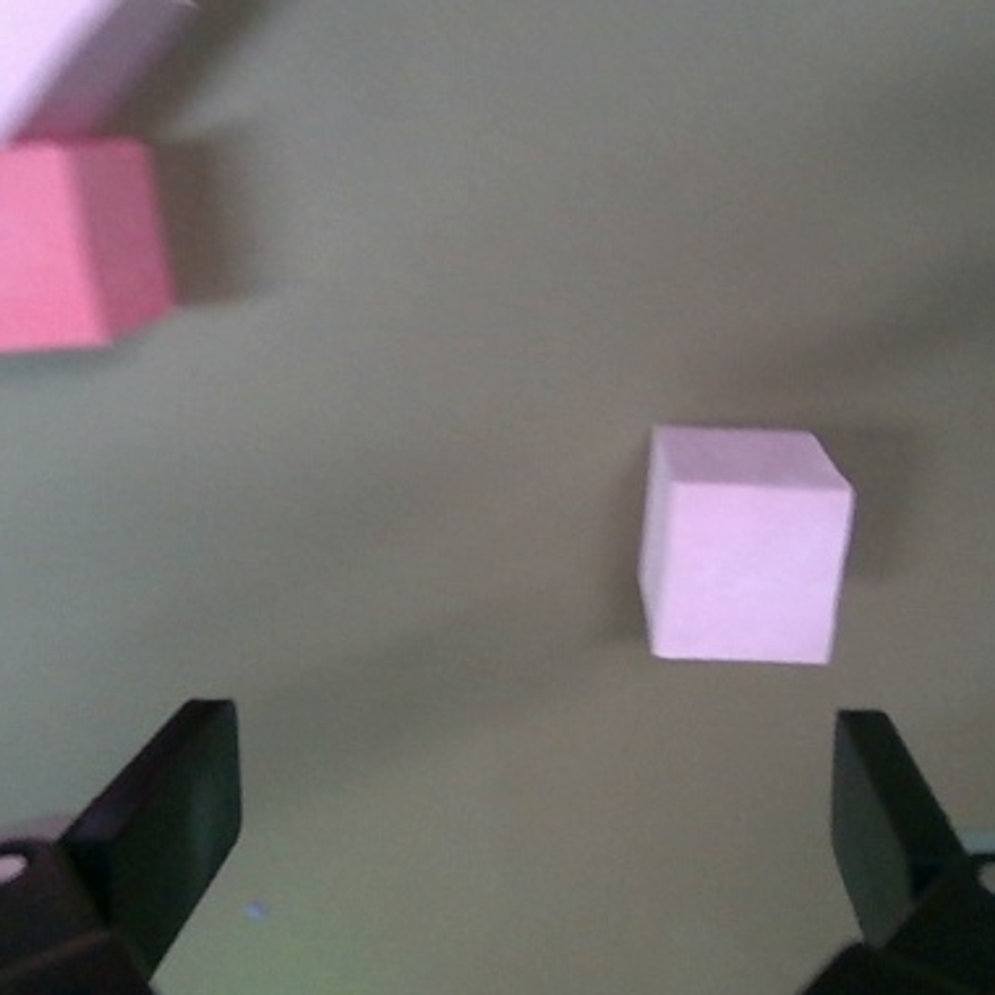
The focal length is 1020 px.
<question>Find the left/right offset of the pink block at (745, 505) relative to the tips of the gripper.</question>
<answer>It's 2.2 in to the right.</answer>
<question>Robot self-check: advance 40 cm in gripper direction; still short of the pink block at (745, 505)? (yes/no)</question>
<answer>no</answer>
